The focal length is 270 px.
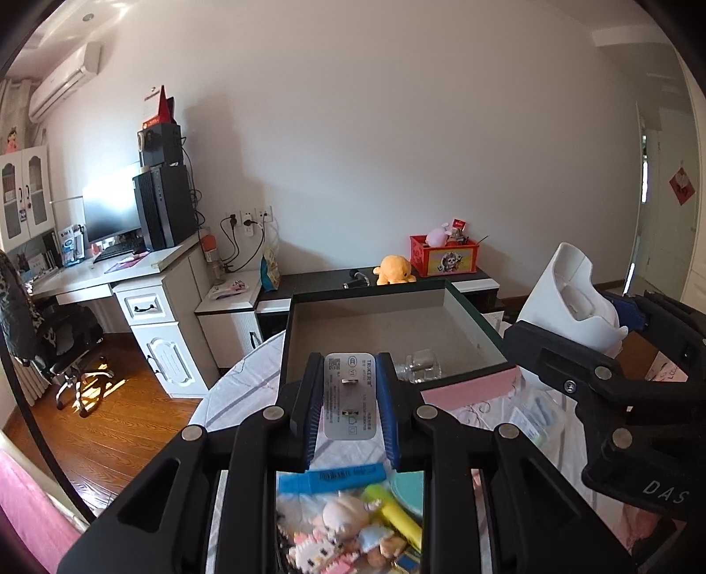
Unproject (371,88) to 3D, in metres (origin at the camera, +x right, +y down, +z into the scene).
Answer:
(0.125, -1.033, 1.110)

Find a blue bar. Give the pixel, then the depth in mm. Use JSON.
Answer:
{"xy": [333, 479], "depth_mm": 209}

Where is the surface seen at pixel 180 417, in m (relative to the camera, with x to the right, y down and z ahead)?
(-0.824, 0.625, 1.054)

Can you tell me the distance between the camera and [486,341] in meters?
0.339

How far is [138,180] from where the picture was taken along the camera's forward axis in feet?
2.788

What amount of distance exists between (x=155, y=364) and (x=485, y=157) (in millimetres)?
2084

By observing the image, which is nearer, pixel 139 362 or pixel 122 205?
pixel 122 205

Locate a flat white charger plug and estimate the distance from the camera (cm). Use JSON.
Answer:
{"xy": [350, 400], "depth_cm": 11.1}

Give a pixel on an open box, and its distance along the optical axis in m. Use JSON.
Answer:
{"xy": [459, 326], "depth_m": 0.426}

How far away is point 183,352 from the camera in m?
1.023

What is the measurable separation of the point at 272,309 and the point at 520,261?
1.629 meters

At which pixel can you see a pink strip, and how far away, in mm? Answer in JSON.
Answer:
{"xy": [475, 389], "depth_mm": 274}

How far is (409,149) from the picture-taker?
1.265m

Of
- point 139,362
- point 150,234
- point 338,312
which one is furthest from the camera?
point 139,362

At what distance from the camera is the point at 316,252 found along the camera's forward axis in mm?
1454

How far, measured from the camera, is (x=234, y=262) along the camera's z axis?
1.397 m

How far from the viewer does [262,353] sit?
1.330 feet

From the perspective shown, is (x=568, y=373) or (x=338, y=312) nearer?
(x=568, y=373)

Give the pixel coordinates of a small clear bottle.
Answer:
[422,367]

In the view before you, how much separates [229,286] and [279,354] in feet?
3.107

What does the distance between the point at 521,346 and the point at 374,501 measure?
18.5cm

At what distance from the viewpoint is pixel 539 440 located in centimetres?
21.5
